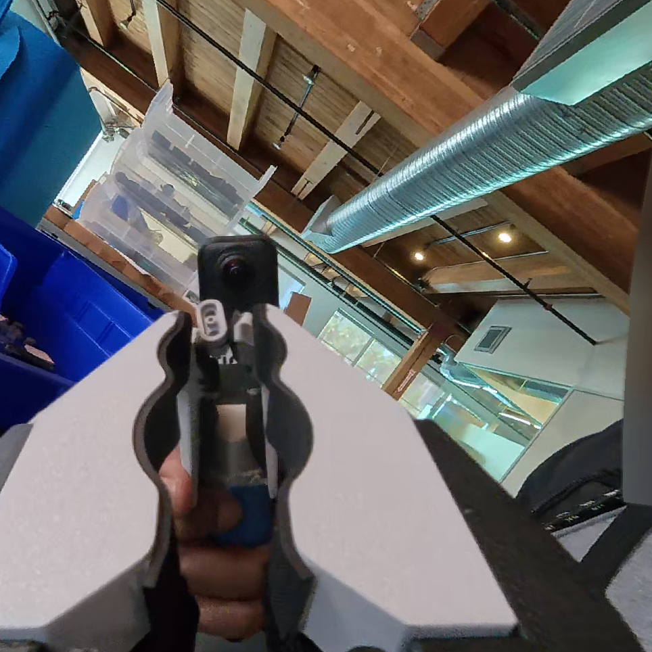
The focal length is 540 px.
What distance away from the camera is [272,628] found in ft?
0.744

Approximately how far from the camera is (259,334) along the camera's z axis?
135 mm

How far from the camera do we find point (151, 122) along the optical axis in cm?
166.0

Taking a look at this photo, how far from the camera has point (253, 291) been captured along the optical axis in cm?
30.6

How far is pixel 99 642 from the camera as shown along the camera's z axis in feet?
0.197

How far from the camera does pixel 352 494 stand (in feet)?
0.266

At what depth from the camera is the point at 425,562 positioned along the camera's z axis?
7.2 centimetres

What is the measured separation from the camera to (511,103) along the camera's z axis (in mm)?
2835
